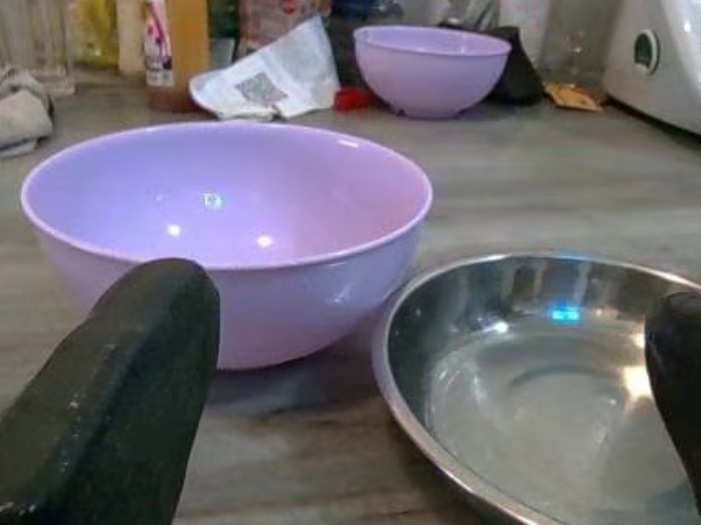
Operator: What is the distance between the camera and the surface at <585, 474>?
Robot: 20.7 cm.
Operator: What is the distance between the camera and the surface at <563, 153>?
Robot: 51.5 cm.
Operator: What is the distance between the camera and the surface at <125, 407>?
Robot: 6.9 cm.
Operator: What is the distance between the camera and the surface at <573, 237>?
Robot: 37.0 cm.
Operator: What is the distance between the camera and the surface at <503, 512>?
Robot: 16.4 cm.
Operator: What is the distance between the camera and the surface at <289, 199>?
Robot: 30.0 cm.
Operator: Can you estimate how far the surface at <125, 407> is from the surface at <563, 153>?
Robot: 49.5 cm.
